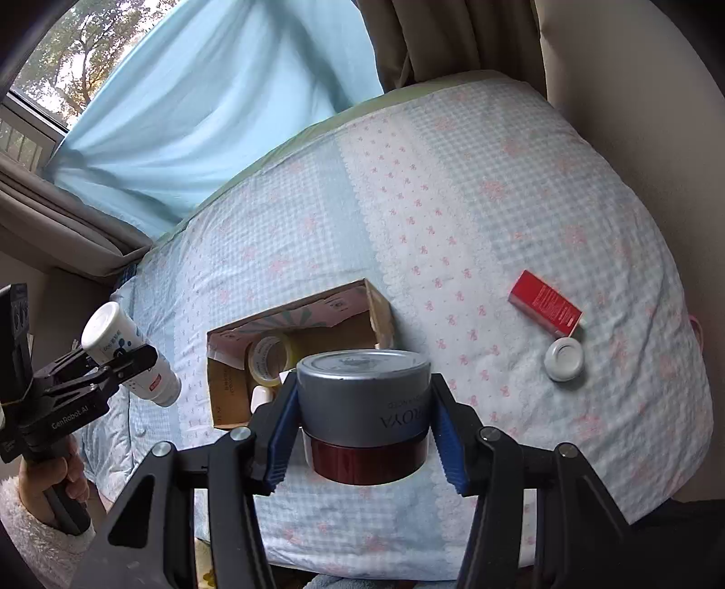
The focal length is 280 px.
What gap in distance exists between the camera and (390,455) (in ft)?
0.27

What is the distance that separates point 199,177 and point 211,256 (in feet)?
1.67

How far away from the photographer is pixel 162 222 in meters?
1.04

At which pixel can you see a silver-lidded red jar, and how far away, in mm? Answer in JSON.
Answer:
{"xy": [365, 412], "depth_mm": 79}

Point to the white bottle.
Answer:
(112, 330)

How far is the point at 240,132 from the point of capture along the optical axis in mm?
765

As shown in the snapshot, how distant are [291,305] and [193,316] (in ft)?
1.36

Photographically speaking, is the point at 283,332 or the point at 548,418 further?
the point at 283,332

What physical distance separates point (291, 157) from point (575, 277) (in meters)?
0.69

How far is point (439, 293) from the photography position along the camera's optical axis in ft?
1.34

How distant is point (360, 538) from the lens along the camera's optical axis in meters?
0.34

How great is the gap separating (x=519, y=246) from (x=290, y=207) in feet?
1.56

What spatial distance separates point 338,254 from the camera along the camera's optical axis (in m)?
0.49

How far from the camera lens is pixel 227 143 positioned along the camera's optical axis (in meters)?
0.79

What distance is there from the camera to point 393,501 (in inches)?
13.41

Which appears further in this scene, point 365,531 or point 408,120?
point 408,120

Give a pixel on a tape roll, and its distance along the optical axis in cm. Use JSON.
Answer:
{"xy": [270, 358], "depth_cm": 49.5}

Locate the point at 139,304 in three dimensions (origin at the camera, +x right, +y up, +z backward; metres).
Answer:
(-0.852, 0.024, -0.810)

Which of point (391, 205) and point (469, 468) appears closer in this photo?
point (469, 468)

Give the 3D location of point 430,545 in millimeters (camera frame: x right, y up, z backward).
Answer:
(100, -349, -294)

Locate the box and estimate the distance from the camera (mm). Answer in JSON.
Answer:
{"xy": [227, 403], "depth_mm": 431}
